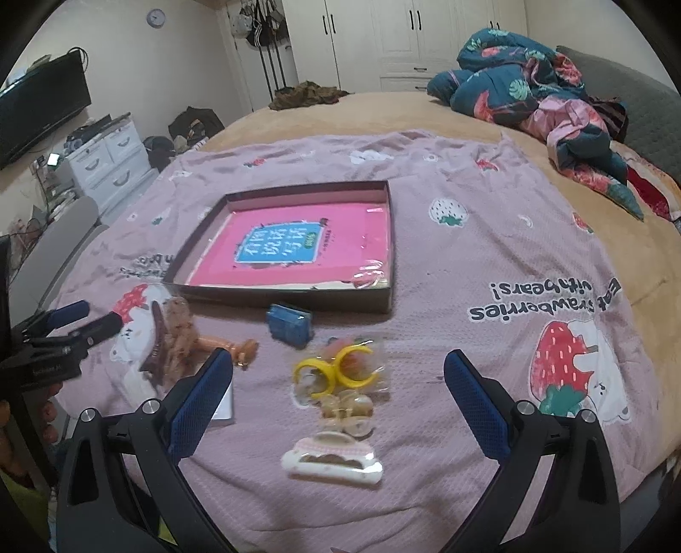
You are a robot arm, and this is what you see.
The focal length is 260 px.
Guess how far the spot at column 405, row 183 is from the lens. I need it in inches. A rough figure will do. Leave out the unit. 17
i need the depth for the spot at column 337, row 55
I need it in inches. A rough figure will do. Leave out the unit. 71
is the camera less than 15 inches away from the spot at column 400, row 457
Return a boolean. true
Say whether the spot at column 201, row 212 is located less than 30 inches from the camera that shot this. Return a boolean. true
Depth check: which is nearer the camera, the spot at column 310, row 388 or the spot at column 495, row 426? spot at column 495, row 426
